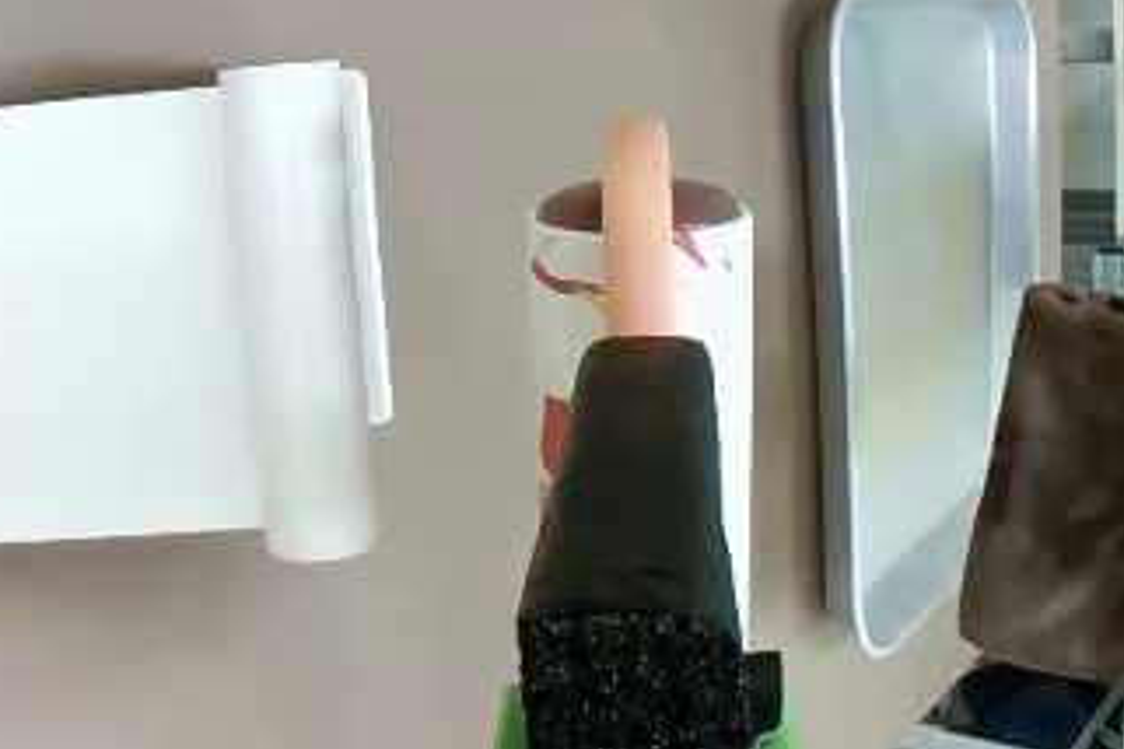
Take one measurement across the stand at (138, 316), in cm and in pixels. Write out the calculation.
Physical span ~ 10.1 cm
Opposite edges: (118, 95), (158, 535)
Apparent span = sqrt((158 - 118)**2 + (535 - 95)**2) = 442 px
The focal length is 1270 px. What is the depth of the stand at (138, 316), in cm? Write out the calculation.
Distance = focal length * physical span / apparent span = 1270 * 10.1 / 442 = 29.0 cm
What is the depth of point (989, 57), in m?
0.777
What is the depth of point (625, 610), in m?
0.103
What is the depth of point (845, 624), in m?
0.637
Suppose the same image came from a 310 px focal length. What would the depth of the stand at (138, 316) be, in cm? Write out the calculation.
Distance = focal length * physical span / apparent span = 310 * 10.1 / 442 = 7.1 cm
